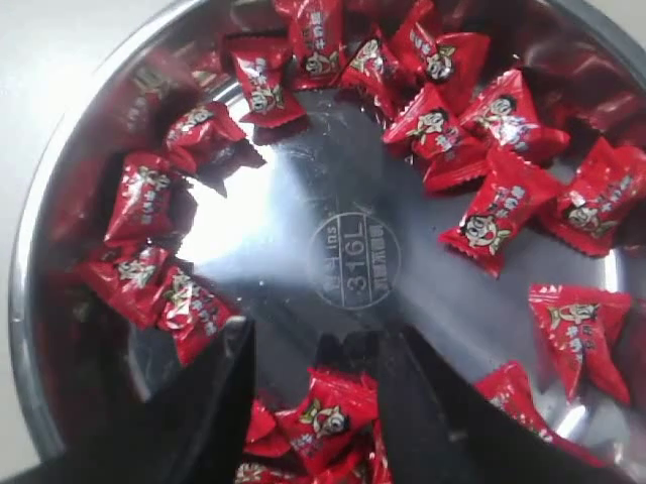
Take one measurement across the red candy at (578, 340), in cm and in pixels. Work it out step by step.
Real size ≈ 3.2 cm
Edge pixels: (578, 383), (580, 287)
Size in the image = √((580 − 578)² + (383 − 287)²) = 96 px
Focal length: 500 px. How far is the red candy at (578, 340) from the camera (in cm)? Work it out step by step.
Distance = focal length × real size ÷ size in the image = 500 × 3.2 ÷ 96 = 16.7 cm
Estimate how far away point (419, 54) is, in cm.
19.7
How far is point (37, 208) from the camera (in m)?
0.180
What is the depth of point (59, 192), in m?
0.184
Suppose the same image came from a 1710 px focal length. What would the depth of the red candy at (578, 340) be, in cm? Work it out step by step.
Distance = focal length × real size ÷ size in the image = 1710 × 3.2 ÷ 96 = 57.0 cm
